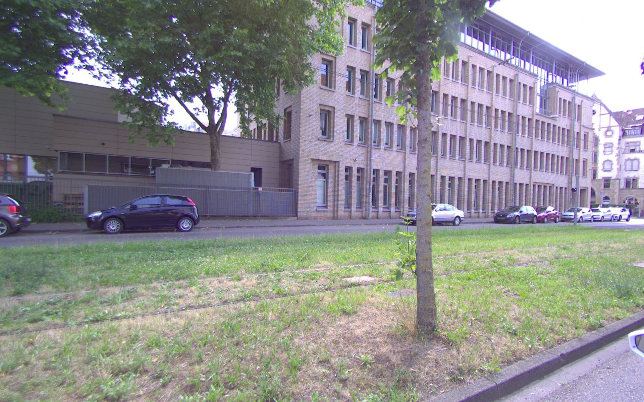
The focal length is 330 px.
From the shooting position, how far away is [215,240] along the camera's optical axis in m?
9.89

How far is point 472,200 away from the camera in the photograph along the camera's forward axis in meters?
31.5

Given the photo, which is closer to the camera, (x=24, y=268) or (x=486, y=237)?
(x=24, y=268)

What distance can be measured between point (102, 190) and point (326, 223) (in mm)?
11172

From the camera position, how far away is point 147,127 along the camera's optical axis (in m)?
15.6

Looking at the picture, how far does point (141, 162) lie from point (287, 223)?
13.1 meters

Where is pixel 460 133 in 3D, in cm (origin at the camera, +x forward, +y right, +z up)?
(2972, 1219, 602)

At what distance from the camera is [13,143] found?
1969cm

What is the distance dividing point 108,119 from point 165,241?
17.7 metres

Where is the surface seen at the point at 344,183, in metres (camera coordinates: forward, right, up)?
(23.90, 1.44, 1.42)

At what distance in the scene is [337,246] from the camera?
31.5 feet

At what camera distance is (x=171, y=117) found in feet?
44.4

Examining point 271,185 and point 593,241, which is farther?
point 271,185

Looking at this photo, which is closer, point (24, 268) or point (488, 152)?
point (24, 268)

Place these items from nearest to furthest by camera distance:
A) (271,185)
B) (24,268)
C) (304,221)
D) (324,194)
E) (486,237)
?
1. (24,268)
2. (486,237)
3. (304,221)
4. (271,185)
5. (324,194)

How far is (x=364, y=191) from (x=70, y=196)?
17697 mm

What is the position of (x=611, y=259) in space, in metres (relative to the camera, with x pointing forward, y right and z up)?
(8.32, 7.23, -1.35)

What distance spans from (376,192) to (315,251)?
17475mm

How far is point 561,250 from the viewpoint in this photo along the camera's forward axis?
10.0 meters

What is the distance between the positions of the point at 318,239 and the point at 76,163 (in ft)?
63.5

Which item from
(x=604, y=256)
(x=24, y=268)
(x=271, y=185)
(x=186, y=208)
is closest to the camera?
(x=24, y=268)

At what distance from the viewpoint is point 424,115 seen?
3.24 meters

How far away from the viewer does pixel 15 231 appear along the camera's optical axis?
457 inches
